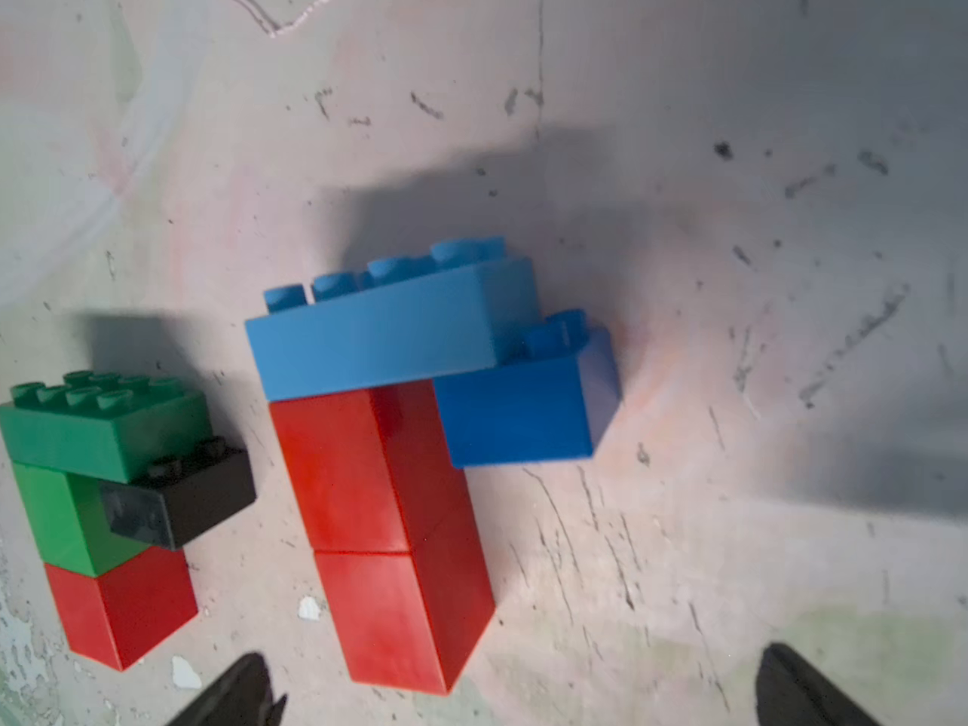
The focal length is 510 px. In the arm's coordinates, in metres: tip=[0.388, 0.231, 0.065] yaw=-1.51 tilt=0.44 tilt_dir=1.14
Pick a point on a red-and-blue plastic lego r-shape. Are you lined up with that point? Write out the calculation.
Red-and-blue plastic lego r-shape: pixel (390, 475)
Spot straight below the gripper: (576, 529)
Offset right in the image ≈ -0.037 m
Offset up in the image ≈ 0.022 m
Image right, in the arm's axes = (cos(yaw), sin(yaw)) = (cos(-1.51), sin(-1.51)) = (0.061, -0.998)
Image up, in the arm's axes = (-sin(yaw), cos(yaw)) = (0.998, 0.061)
Move = offset right · image right + offset up · image up = -0.037 · (0.061, -0.998) + 0.022 · (0.998, 0.061) = (0.020, 0.038) m
Target = tip + move = (0.388, 0.231) + (0.020, 0.038) = (0.408, 0.269) m
Length of the move = √(0.020² + 0.038²) = 0.043 m
Lined up (within 0.02 m)? 0.043 ≥ 0.02, so no
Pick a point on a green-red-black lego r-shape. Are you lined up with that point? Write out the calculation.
Green-red-black lego r-shape: pixel (108, 490)
Spot straight below the gripper: (576, 529)
Offset right in the image ≈ -0.151 m
Offset up in the image ≈ -0.005 m, ignoring height (the point only appears above the landing spot because of the viewpoint)
Image right, in the arm's axes = (cos(yaw), sin(yaw)) = (cos(-1.51), sin(-1.51)) = (0.061, -0.998)
Image up, in the arm's axes = (-sin(yaw), cos(yaw)) = (0.998, 0.061)
Move = offset right · image right + offset up · image up = -0.151 · (0.061, -0.998) + (-0.005) · (0.998, 0.061) = (-0.014, 0.150) m
Target = tip + move = (0.388, 0.231) + (-0.014, 0.150) = (0.374, 0.381) m
Length of the move = √((-0.014)² + 0.150²) = 0.151 m
Lined up (within 0.02 m)? 0.151 ≥ 0.02, so no
